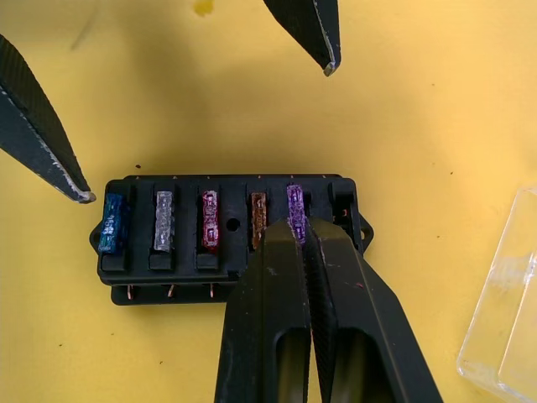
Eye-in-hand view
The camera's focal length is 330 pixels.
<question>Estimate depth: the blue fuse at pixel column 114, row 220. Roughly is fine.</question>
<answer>I'd estimate 11 cm.</answer>
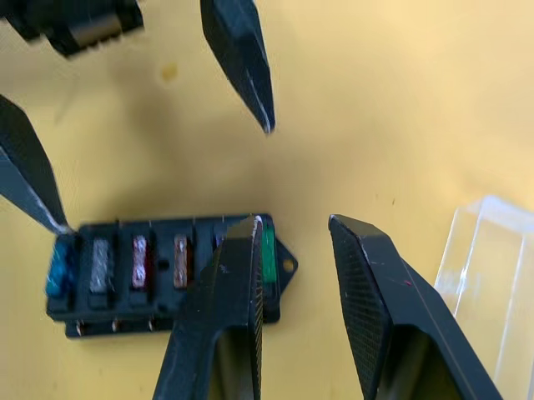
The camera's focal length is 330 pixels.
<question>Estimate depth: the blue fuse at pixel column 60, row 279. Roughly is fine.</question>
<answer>I'd estimate 13 cm.</answer>
